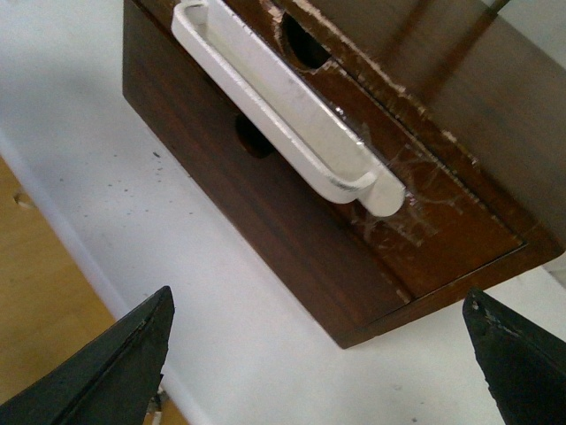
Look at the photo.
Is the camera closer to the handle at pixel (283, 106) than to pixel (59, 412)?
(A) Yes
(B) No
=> (B) No
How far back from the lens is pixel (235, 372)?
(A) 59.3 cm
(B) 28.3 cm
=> (B) 28.3 cm
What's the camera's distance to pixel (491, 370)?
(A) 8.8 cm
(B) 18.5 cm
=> (A) 8.8 cm
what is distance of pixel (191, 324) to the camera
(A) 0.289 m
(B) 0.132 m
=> (A) 0.289 m
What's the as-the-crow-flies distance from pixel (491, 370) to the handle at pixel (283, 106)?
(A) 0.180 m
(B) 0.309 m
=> (A) 0.180 m
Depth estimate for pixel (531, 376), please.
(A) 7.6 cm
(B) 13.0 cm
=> (A) 7.6 cm
